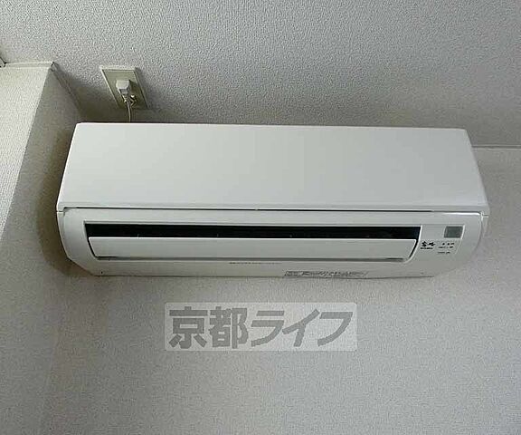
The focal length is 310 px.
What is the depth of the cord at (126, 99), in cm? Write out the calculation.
Endpoints: (117, 80), (132, 121)
Physical span ≈ 9.8 cm
Span in pixels = √((132 - 117)² + (121 - 80)²) = 44 px
Depth = focal length × physical span / span in pixels = 310 × 9.8 / 44 = 69.0 cm
